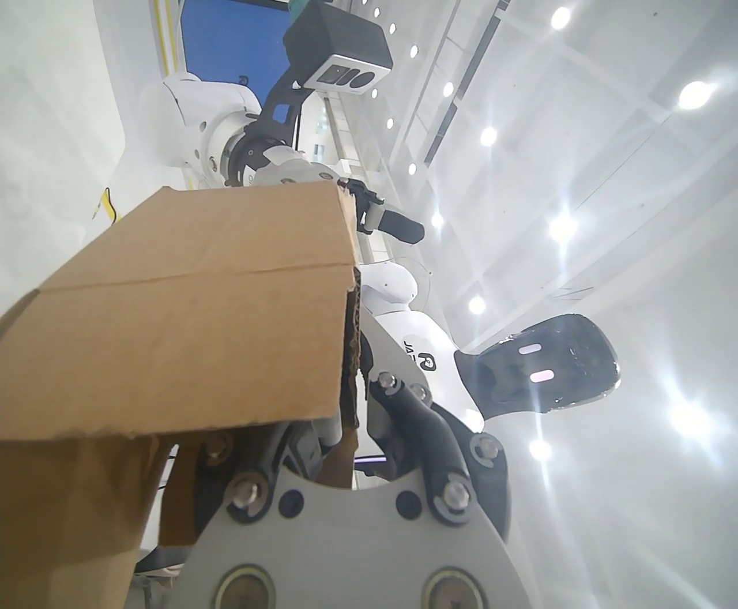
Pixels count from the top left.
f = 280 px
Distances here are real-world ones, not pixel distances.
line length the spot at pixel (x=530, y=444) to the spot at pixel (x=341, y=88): 14.5 ft
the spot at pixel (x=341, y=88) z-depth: 0.6 ft
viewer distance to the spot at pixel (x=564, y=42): 9.8 ft
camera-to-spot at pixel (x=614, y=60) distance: 8.6 ft
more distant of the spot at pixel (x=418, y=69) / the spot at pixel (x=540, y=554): the spot at pixel (x=418, y=69)
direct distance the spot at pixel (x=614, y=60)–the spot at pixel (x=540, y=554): 19.4 ft
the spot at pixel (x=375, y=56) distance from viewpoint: 0.5 ft
